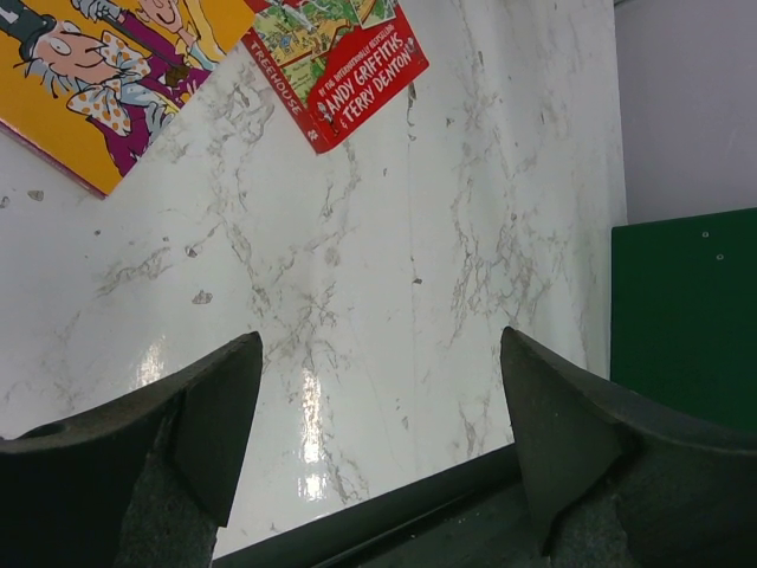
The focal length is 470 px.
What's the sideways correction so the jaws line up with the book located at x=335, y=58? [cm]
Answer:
3.0 centimetres left
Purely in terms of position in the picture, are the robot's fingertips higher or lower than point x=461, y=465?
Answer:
Higher
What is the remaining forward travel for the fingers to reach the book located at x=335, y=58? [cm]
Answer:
About 22.5 centimetres
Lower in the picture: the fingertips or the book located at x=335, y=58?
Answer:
The fingertips
